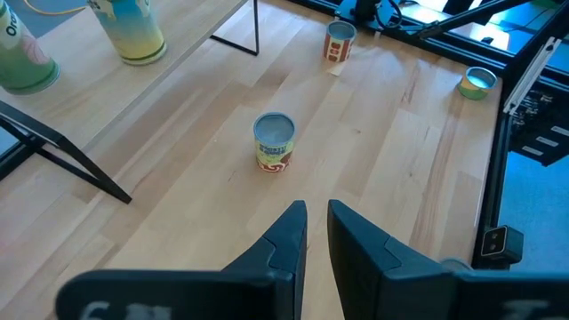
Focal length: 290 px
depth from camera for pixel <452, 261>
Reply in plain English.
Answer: Along the camera's viewing axis, pixel <452, 261> is 16.0 inches out.
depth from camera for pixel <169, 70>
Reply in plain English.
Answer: Along the camera's viewing axis, pixel <169, 70> is 15.9 inches out.
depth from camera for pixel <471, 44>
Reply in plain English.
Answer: Along the camera's viewing axis, pixel <471, 44> is 26.5 inches out.
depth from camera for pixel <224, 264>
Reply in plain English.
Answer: Along the camera's viewing axis, pixel <224, 264> is 16.3 inches out.
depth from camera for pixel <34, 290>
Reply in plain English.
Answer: Along the camera's viewing axis, pixel <34, 290> is 15.1 inches out.
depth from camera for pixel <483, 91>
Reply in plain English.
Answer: Along the camera's viewing axis, pixel <483, 91> is 23.3 inches out.
